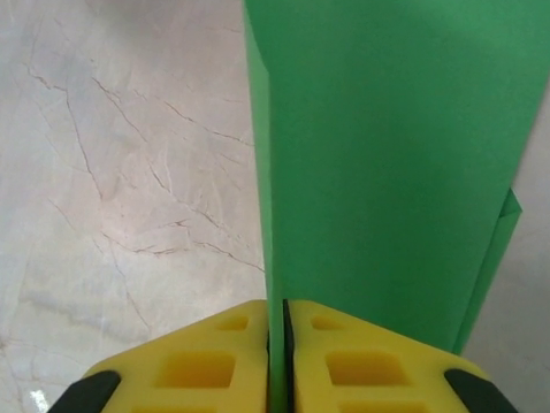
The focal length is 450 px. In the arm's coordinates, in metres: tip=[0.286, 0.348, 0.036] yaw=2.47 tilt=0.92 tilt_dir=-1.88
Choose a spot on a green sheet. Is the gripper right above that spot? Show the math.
Green sheet: at (399, 61)
Spot straight below the gripper: (323, 323)
Gap right in the picture: about 0.027 m
Gap up in the picture: about 0.065 m
Picture right, in the arm's axes = (cos(yaw), sin(yaw)) = (cos(2.47), sin(2.47)) = (-0.783, 0.622)
Picture up, in the arm's axes = (-sin(yaw), cos(yaw)) = (-0.622, -0.783)
Move = gap right * picture right + gap up * picture up = 0.027 * (-0.783, 0.622) + 0.065 * (-0.622, -0.783) = (-0.062, -0.034) m
New position = tip + move = (0.286, 0.348) + (-0.062, -0.034) = (0.224, 0.314) m
Length of the move = sqrt((-0.062)^2 + (-0.034)^2) = 0.071 m
Lined up (within 0.02 m)? 0.071 >= 0.02, so no
